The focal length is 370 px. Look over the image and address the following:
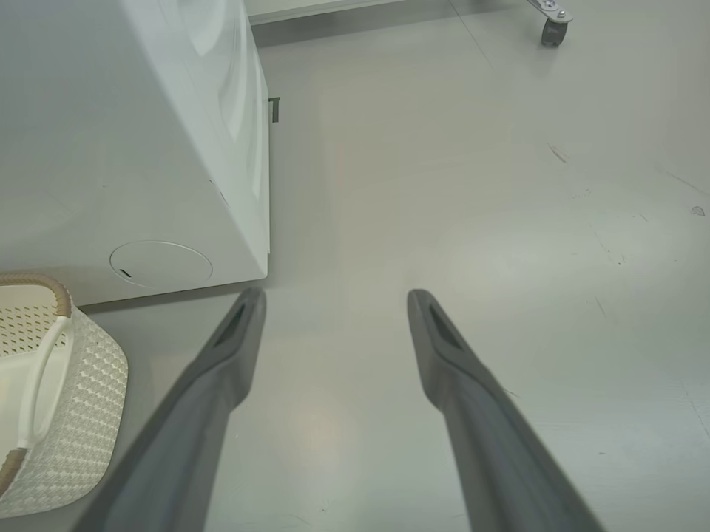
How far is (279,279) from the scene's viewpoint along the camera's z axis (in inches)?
20.11

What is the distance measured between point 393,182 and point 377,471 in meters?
0.416

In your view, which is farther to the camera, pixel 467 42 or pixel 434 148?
pixel 467 42

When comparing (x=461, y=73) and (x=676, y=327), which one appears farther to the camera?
(x=461, y=73)

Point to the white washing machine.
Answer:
[70,148]

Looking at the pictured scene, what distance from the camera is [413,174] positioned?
61.0 cm

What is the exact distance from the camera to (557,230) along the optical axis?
1.753 feet

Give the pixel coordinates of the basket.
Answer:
(93, 383)

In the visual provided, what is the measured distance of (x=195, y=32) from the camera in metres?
0.312

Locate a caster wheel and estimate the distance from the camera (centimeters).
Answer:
[549, 29], 77.7 centimeters

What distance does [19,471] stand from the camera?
250mm

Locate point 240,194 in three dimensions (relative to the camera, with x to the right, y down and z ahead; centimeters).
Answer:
(-12.9, -8.0, 39.9)

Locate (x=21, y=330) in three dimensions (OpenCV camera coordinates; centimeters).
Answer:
(-42.4, 8.3, 41.4)

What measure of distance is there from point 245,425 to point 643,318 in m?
0.487

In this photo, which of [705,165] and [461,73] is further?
[461,73]

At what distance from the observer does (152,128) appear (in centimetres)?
26.3

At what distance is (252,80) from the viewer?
56.6 centimetres

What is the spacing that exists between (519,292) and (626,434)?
18.2 cm

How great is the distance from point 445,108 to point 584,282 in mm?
402

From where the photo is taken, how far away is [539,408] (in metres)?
0.407
